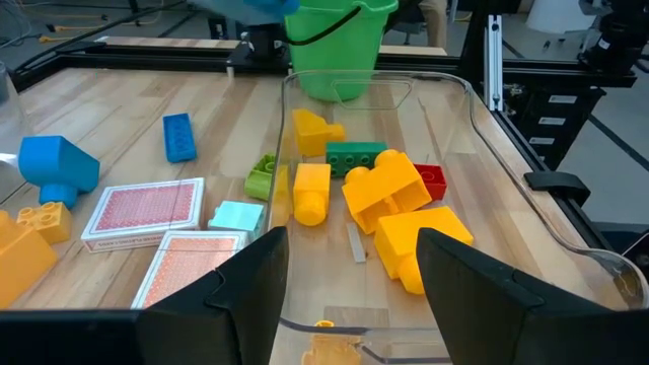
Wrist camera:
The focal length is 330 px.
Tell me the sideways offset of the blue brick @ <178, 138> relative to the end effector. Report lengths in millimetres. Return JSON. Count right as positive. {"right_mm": -182}
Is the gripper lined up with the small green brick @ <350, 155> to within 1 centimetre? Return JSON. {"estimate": false}
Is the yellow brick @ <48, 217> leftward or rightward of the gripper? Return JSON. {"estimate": "left"}
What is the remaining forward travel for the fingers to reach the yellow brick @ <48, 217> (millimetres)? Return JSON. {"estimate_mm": 152}
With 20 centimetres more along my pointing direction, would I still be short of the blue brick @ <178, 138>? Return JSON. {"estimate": true}
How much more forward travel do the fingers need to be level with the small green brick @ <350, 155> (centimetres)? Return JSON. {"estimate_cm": 22.3}
